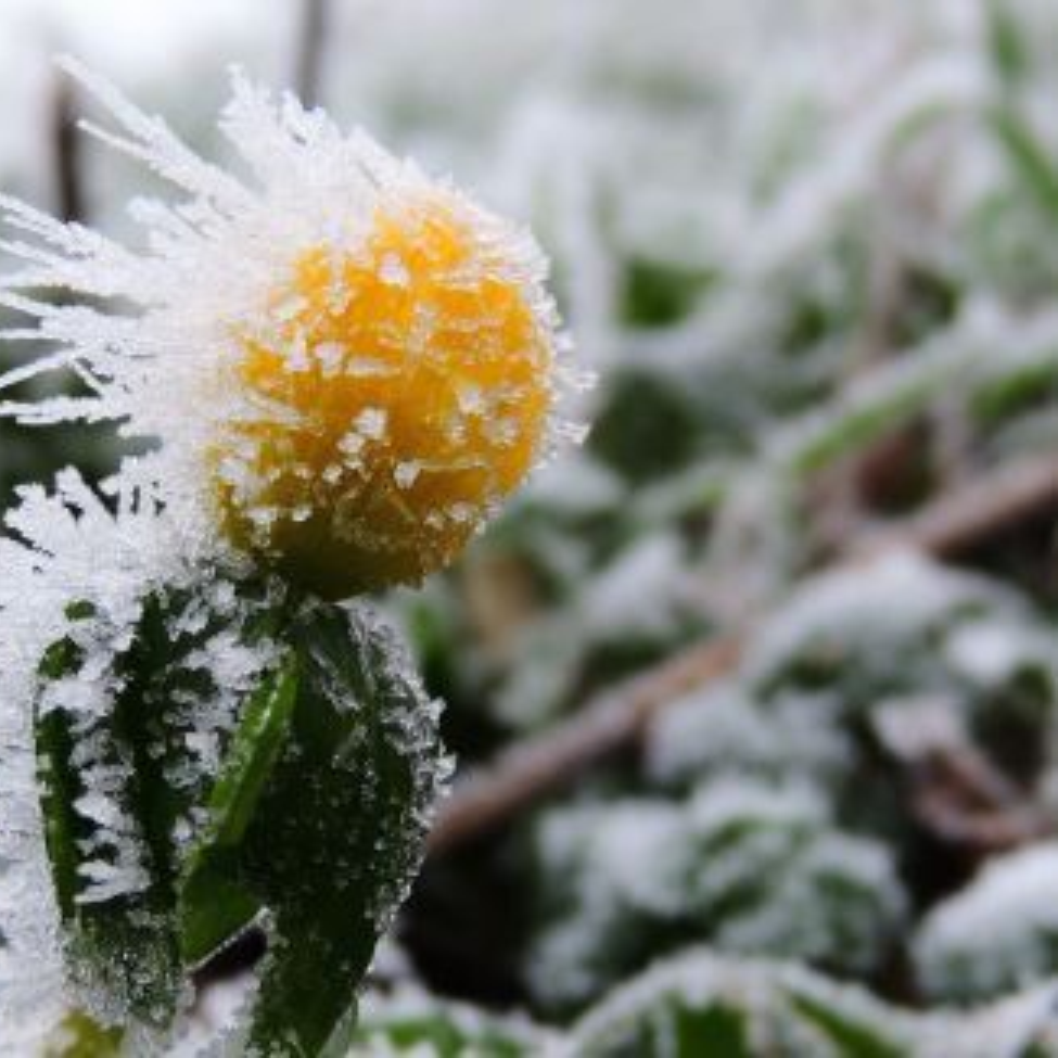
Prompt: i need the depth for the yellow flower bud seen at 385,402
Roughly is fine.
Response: 11 cm

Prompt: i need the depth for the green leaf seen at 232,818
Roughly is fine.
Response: 11 cm

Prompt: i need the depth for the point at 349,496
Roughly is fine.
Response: 11 cm

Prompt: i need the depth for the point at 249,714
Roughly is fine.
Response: 11 cm

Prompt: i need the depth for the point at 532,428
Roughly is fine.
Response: 12 cm

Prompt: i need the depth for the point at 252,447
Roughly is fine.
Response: 11 cm

